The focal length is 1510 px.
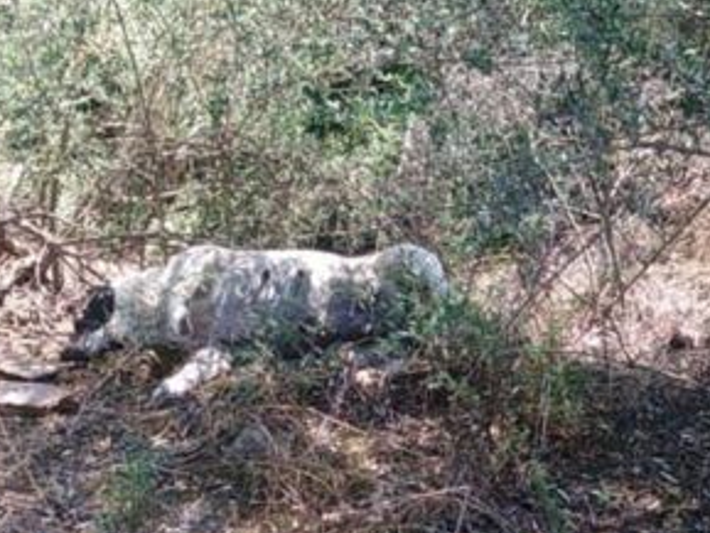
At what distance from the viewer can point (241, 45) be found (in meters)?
5.49

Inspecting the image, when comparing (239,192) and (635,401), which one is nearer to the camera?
(635,401)

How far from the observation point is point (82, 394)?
15.4 feet

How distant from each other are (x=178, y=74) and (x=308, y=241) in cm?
82

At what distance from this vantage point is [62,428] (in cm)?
455

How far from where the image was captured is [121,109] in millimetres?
5600

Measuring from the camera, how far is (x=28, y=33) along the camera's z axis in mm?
5410

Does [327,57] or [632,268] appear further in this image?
[327,57]

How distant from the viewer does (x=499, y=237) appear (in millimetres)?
4172

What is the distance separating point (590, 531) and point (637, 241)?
103 cm

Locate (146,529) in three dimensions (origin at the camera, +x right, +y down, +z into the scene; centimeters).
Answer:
(-54, 68, 391)

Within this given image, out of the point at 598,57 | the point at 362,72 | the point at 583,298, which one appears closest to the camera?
the point at 598,57

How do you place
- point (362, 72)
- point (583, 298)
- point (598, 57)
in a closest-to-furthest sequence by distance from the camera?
point (598, 57)
point (583, 298)
point (362, 72)

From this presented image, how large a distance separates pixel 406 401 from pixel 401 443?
209 mm

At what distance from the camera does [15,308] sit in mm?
5338

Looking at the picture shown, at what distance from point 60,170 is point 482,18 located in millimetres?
1908

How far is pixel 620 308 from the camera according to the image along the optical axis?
471cm

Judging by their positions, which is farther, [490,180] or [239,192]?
[239,192]

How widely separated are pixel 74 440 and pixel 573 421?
148 centimetres

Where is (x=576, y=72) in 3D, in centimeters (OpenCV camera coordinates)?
(56, -49, 384)

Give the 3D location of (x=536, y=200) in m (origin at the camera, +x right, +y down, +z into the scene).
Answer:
(0.48, -0.18, 4.03)

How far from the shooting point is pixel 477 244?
13.5 feet

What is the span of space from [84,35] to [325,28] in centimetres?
88
